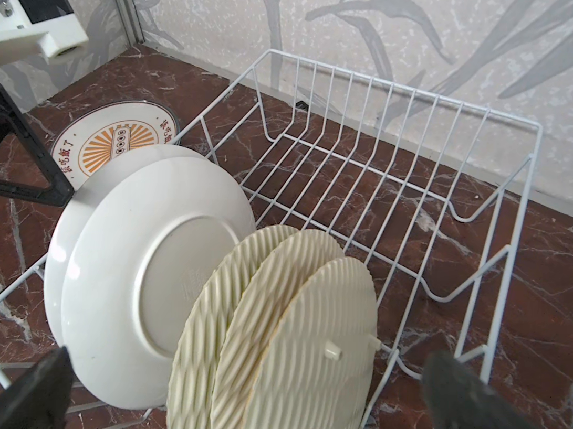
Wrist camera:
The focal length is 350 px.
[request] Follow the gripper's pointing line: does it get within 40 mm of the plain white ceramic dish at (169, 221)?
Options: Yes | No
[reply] No
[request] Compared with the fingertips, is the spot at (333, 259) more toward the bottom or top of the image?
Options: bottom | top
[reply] top
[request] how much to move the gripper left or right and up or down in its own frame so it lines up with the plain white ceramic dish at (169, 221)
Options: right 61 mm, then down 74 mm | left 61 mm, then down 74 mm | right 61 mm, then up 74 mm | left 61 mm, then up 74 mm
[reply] left 61 mm, then down 74 mm
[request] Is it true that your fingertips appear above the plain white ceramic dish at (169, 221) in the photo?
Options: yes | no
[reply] no
